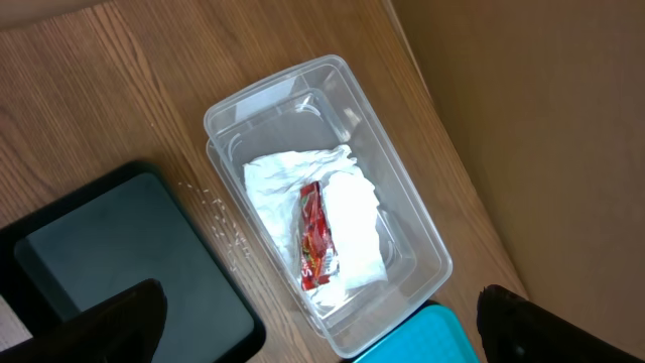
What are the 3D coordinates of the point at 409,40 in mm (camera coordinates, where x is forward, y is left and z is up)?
(565, -148, 246)

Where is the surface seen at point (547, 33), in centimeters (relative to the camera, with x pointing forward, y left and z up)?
(37.5, -25.8, 17.2)

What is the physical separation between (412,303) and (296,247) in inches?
6.21

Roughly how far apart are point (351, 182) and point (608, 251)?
34.8 cm

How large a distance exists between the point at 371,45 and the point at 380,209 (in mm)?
265

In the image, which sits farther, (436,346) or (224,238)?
(436,346)

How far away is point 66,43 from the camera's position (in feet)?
1.28

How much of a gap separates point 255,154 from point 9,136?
27.3 cm

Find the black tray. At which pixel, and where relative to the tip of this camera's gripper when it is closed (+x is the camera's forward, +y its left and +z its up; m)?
[111,261], offset (0.286, 0.249, -0.059)

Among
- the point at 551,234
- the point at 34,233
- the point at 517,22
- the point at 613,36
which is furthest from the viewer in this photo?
the point at 551,234

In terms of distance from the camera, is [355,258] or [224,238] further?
[355,258]

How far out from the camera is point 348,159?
0.46m

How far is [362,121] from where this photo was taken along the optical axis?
41.4 centimetres

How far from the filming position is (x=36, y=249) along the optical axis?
1.178 feet

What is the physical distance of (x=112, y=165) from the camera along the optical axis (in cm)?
39.4

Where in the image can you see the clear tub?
(227,112)

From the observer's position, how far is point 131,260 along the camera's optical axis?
0.39 metres

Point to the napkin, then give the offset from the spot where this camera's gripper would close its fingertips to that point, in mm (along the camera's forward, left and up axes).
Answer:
(359, 227), offset (370, -50, -29)

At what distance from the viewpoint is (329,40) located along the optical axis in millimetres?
506

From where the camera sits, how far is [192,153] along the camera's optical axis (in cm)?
42.6
